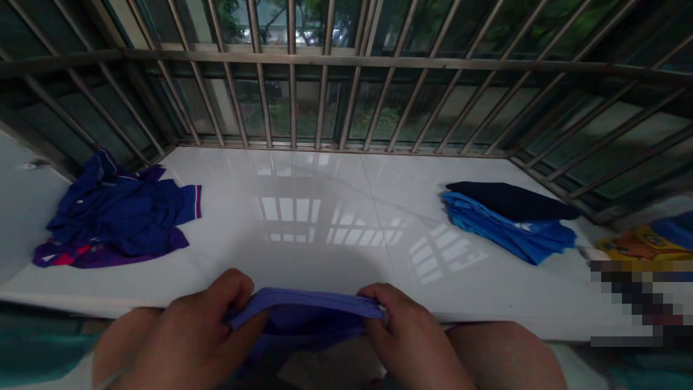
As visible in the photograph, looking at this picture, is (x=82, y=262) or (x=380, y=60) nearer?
(x=82, y=262)

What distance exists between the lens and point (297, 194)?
1.23 m

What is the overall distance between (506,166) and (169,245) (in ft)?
4.05

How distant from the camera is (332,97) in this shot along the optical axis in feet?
2.49

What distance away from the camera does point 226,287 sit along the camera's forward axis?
20.1 centimetres

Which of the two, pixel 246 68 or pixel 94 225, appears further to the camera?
pixel 246 68

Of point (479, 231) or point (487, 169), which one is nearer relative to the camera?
point (479, 231)

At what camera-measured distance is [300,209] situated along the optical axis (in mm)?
1358

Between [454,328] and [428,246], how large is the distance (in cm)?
147.8

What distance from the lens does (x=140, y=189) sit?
558mm

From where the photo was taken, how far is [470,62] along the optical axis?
2.045ft

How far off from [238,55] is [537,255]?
1033 mm

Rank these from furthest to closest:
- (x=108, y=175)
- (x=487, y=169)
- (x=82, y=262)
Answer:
(x=487, y=169)
(x=108, y=175)
(x=82, y=262)

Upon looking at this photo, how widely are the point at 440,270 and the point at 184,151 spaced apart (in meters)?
2.05

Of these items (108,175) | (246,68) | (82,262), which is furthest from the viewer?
(246,68)

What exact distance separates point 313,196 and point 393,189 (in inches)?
17.41

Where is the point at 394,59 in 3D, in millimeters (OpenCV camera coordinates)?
(136, -511, 588)

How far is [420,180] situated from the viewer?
1.08m

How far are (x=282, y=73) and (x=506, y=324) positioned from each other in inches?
43.85

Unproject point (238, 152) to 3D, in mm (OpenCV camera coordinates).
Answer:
(-474, -246, 857)

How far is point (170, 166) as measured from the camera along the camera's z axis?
832 mm

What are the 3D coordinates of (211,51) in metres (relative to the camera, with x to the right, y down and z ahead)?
(-0.383, -0.546, 0.494)

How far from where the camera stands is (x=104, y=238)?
17.69 inches
